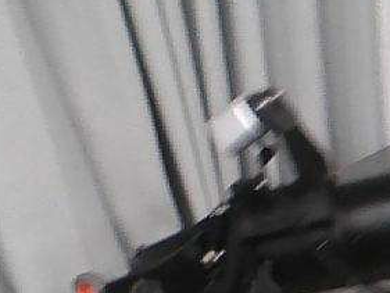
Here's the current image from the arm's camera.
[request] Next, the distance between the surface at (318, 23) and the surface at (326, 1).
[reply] 3.4 cm
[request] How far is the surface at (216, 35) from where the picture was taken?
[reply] 81.5 cm
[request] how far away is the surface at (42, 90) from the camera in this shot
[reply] 68.3 cm
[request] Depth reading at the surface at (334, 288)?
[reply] 33.6 cm
